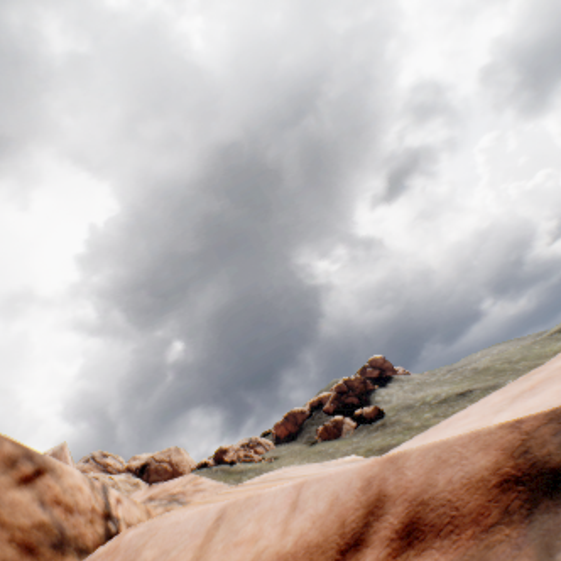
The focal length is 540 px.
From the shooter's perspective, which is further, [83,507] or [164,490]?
[164,490]

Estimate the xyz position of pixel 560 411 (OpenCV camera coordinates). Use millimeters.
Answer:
(1448, 665, 3039)

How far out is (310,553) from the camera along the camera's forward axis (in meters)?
3.32

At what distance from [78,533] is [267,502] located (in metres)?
5.08

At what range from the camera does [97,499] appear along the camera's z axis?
8.81m

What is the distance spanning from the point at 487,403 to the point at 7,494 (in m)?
6.15

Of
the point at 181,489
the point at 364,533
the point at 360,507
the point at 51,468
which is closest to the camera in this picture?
the point at 364,533

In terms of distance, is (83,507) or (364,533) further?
(83,507)

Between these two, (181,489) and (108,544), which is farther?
(181,489)

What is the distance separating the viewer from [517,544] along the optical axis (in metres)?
2.49

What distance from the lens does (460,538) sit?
2.72 meters

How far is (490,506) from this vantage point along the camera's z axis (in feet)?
9.10

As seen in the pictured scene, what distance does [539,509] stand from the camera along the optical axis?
8.46 ft

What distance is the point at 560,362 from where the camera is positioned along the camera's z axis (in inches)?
212

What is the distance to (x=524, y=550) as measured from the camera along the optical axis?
2.45m

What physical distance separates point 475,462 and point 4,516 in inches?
249

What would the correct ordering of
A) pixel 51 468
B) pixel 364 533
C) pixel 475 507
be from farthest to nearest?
pixel 51 468 → pixel 364 533 → pixel 475 507

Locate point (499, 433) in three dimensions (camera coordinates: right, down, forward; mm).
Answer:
(1190, 823, 3189)

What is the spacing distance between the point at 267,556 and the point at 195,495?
24037mm

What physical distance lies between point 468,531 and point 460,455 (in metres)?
0.56

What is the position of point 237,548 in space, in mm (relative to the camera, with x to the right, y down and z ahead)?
(-319, 1799, 3861)

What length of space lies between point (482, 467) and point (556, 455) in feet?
1.28

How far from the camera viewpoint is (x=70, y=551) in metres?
7.51
